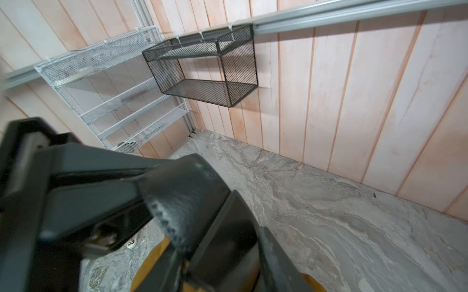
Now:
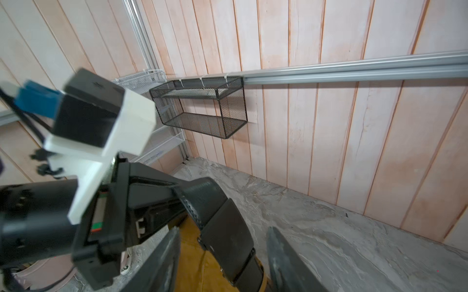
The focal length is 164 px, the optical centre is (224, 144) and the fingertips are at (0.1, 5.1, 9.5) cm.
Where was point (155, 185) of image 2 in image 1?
[103, 182]
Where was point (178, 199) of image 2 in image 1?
[143, 200]
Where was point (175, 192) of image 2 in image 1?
[139, 189]
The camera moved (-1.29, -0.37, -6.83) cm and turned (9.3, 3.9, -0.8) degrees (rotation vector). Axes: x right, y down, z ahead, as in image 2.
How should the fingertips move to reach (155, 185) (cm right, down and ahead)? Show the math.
Match in image 1: (103, 182)
Lens distortion: small
Without the rotation = (103, 182) rotated by (-9.3, -3.9, 0.8) degrees = (77, 213)
Shift in x = 77 − 155 = -78 px
Pixels from centre = 77 − 224 = -147 px
Depth = (focal length × move right − pixels from centre × move ahead) ÷ shift = (164 × (-1.29) − (-147) × (-6.83)) ÷ (-78) = (-211.56 − 1004.01) ÷ (-78) = -1215.57 ÷ (-78) = 15.6 cm
Right of the camera ≈ -6.5 cm
Down from the camera ≈ 3.7 cm
Offset = (right, down, depth) − fingertips = (-6.5, 3.7, 15.6) − (0.1, 5.1, 9.5) = (-6.6, -1.4, 6.1) cm
Is that point where the fingertips would close? no
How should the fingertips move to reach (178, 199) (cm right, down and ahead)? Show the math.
Match in image 1: (143, 200)
Lens distortion: small
Without the rotation = (143, 200) rotated by (-9.3, -3.9, 0.8) degrees = (121, 233)
Shift in x = 121 − 178 = -57 px
Pixels from centre = 121 − 224 = -103 px
Depth = (focal length × move right − pixels from centre × move ahead) ÷ shift = (164 × (-1.29) − (-103) × (-6.83)) ÷ (-57) = (-211.56 − 703.49) ÷ (-57) = -915.05 ÷ (-57) = 16.1 cm
Right of the camera ≈ -4.5 cm
Down from the camera ≈ 5.1 cm
Offset = (right, down, depth) − fingertips = (-4.5, 5.1, 16.1) − (0.1, 5.1, 9.5) = (-4.6, 0.0, 6.6) cm
Is that point where the fingertips would close? no
